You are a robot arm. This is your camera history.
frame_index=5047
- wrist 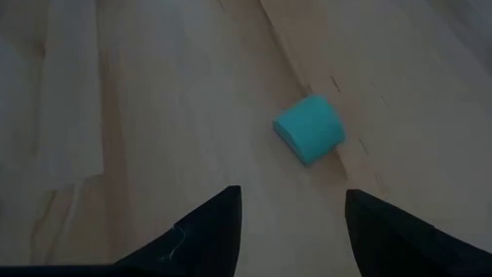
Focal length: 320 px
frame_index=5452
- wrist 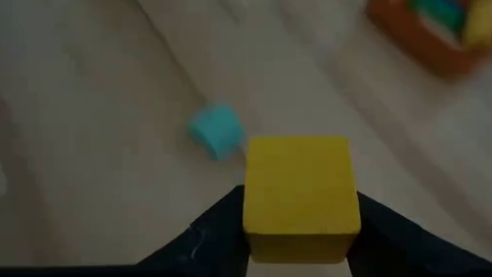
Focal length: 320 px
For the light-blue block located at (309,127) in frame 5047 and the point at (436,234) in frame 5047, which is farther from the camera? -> The light-blue block located at (309,127) in frame 5047.
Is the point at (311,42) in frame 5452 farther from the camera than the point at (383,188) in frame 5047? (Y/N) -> Y.
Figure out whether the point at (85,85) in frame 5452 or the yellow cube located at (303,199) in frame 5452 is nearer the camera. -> The yellow cube located at (303,199) in frame 5452.
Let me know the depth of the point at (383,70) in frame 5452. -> Roughly 12.3 in.
